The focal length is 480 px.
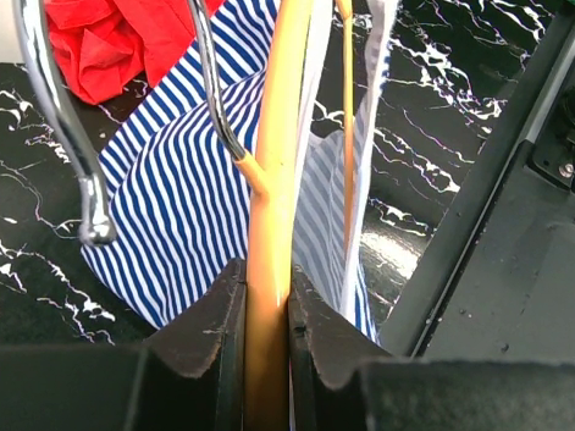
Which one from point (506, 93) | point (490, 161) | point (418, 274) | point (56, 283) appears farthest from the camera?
point (506, 93)

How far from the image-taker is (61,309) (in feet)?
1.146

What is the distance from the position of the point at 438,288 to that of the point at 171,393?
0.403m

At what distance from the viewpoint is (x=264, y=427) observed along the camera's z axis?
10.6cm

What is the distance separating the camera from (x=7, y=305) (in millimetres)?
343

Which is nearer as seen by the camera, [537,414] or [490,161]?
[537,414]

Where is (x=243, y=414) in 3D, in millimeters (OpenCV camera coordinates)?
(-10, 46, 110)

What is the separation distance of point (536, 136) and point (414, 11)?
0.194m

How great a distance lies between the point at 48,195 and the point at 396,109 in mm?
333

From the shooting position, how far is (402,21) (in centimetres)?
53.1

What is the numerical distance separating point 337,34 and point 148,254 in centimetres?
31.3

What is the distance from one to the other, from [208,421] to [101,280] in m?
0.320

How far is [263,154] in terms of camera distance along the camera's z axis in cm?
12.8

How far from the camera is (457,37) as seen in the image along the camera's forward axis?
1.765 feet

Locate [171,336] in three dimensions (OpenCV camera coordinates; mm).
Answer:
(-21, 22, 85)

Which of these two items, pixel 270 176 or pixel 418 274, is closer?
pixel 270 176

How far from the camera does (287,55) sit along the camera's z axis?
142 millimetres

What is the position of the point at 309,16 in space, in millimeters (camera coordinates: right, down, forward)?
(7, -67, 158)

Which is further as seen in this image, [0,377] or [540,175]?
[540,175]

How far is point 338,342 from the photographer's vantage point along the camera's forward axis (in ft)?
0.276

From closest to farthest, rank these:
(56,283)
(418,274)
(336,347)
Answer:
(336,347), (56,283), (418,274)

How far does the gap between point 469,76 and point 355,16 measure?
0.459 feet

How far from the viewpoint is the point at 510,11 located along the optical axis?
1.880 feet
